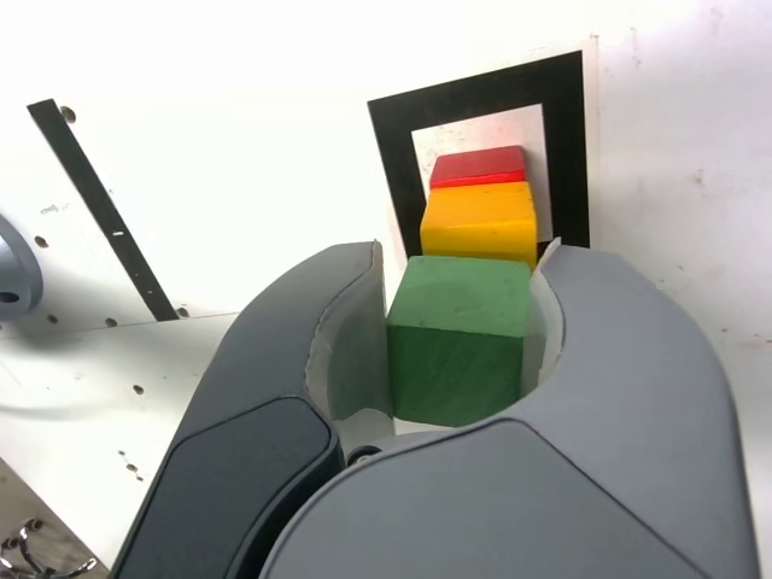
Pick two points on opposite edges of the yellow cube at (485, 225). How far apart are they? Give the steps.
Actual size: about 4.0 cm
Edges: (421, 225), (536, 225)
Size in pixels = 536 - 421 = 115 px
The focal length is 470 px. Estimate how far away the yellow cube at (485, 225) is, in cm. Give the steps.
Depth = focal length * actual size / size in pixels = 470 * 4.0 / 115 = 16.3 cm
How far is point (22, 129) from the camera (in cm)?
27.0
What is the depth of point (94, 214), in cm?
29.3
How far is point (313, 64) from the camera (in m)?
0.222
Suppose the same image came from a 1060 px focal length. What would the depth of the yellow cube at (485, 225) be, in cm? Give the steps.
Depth = focal length * actual size / size in pixels = 1060 * 4.0 / 115 = 36.9 cm
